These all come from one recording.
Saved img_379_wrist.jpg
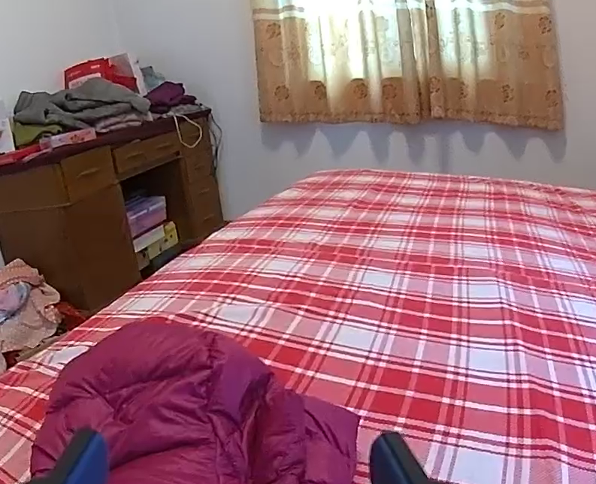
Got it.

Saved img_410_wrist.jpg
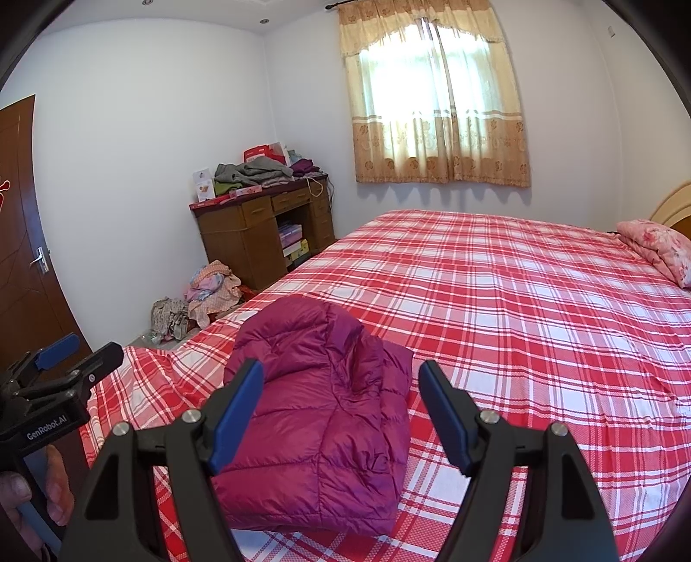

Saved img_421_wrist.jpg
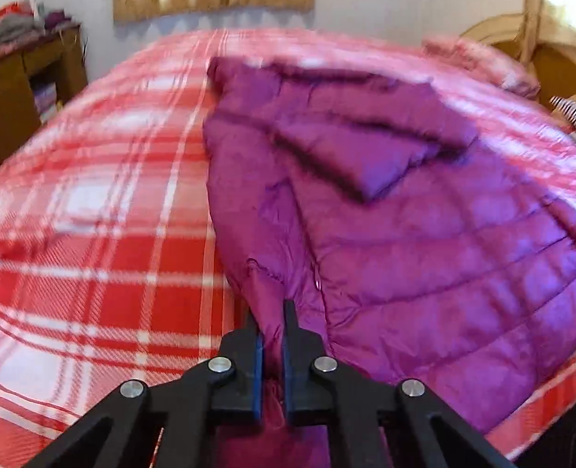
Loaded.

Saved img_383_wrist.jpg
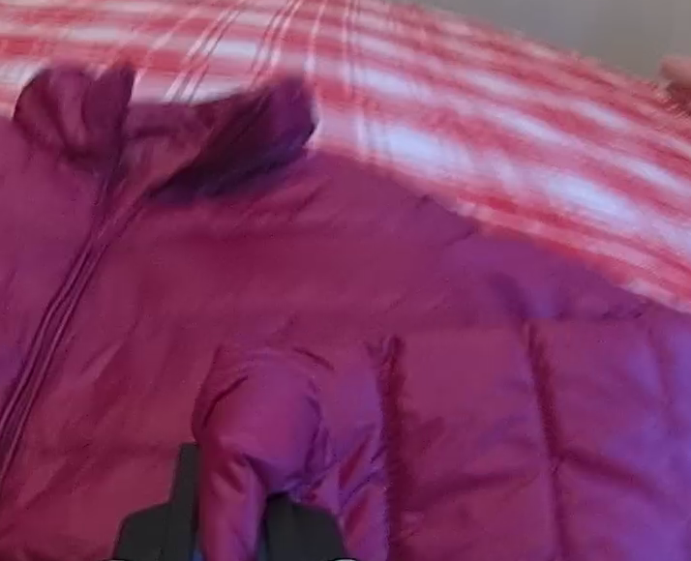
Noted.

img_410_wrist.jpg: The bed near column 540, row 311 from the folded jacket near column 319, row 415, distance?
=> Approximately 0.50 meters.
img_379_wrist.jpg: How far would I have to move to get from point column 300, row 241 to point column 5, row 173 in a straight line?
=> Approximately 1.45 meters.
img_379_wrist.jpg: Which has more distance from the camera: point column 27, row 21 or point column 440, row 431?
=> Point column 27, row 21.
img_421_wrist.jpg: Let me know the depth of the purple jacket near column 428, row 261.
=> Approximately 0.19 meters.
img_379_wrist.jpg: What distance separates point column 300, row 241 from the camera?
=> Approximately 0.89 meters.
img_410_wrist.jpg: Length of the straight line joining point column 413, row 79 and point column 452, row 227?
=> Approximately 1.54 meters.
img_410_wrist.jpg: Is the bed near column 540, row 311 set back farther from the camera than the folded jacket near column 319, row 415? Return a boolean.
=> True
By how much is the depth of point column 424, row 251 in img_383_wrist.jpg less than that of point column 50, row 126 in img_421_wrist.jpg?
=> 0.06 meters.
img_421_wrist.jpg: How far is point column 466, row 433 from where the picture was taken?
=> Approximately 0.05 meters.
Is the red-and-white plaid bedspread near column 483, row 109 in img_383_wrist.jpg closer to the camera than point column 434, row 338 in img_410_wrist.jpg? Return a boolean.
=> False
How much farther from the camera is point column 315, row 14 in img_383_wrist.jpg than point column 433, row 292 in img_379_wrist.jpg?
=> 0.18 meters.
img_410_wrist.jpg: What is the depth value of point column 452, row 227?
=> Approximately 1.02 meters.
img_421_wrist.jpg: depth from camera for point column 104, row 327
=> Approximately 0.14 meters.
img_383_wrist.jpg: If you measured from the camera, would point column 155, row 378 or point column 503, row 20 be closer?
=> Point column 155, row 378.
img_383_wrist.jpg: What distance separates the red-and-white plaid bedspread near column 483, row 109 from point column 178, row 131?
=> Approximately 0.39 meters.
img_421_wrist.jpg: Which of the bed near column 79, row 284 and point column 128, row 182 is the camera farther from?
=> Point column 128, row 182.
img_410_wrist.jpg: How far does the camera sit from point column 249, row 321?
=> Approximately 0.38 meters.
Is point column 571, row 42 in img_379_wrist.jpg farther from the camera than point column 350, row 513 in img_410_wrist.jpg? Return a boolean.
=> True
